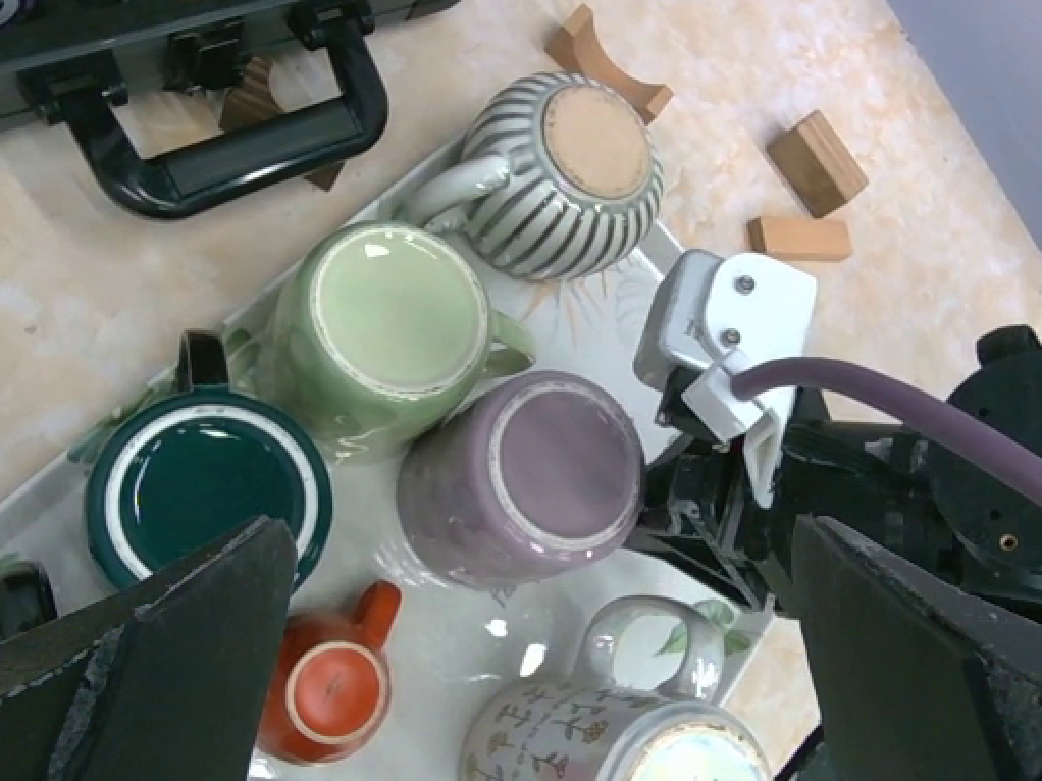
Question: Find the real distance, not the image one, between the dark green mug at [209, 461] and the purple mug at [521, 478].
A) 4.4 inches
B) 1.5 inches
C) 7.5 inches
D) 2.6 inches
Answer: A

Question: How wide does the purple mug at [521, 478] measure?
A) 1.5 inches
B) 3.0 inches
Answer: B

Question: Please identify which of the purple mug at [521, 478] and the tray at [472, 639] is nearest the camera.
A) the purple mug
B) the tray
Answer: A

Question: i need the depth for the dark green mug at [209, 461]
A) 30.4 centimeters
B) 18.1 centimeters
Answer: A

